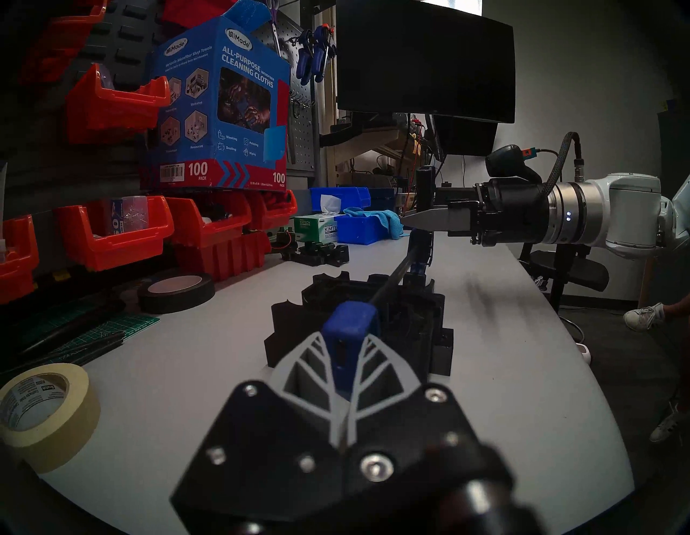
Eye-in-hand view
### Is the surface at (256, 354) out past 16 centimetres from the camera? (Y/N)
Y

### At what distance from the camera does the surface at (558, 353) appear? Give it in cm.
22.0 centimetres

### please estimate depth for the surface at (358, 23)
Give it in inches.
24.9 inches

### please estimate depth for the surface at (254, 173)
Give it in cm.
40.1 centimetres

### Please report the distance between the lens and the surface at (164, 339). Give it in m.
0.267 metres

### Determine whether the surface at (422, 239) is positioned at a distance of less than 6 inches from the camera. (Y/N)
N

